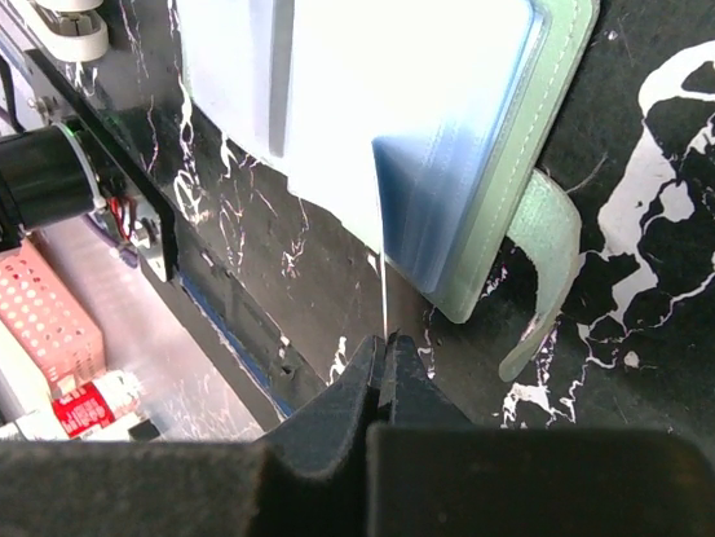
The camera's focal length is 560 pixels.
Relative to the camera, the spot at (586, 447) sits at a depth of 1.2 inches.
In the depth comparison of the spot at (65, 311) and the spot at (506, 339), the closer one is the spot at (506, 339).
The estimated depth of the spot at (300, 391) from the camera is 12.3 inches.
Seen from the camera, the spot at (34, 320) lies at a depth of 28.7 inches.
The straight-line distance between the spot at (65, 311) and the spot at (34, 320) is 1.4 inches.
